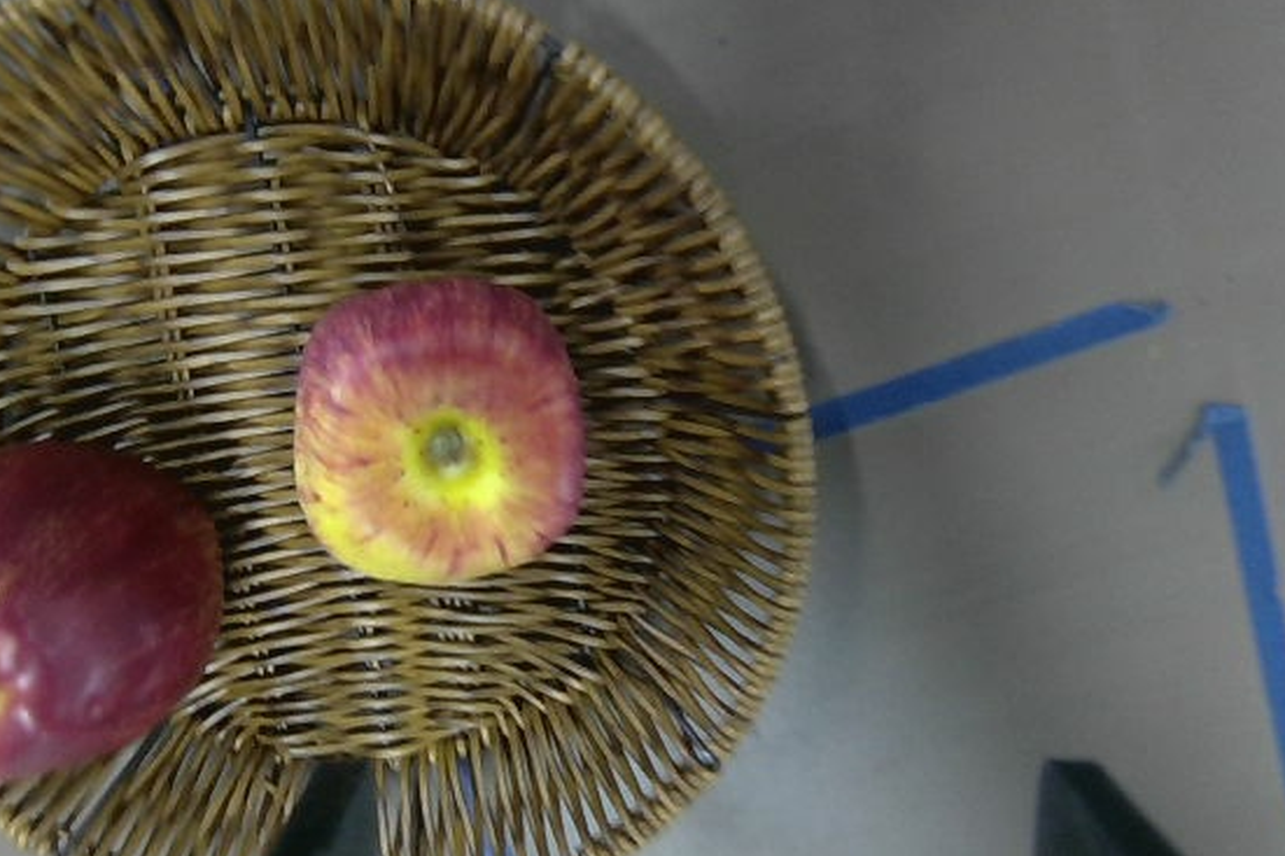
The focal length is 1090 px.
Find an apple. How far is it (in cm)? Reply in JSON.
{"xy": [439, 446], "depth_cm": 24.1}
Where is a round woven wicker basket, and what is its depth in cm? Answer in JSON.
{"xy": [113, 197], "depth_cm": 27.9}
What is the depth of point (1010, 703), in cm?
33.3
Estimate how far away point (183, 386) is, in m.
0.294
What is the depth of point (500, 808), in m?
0.318
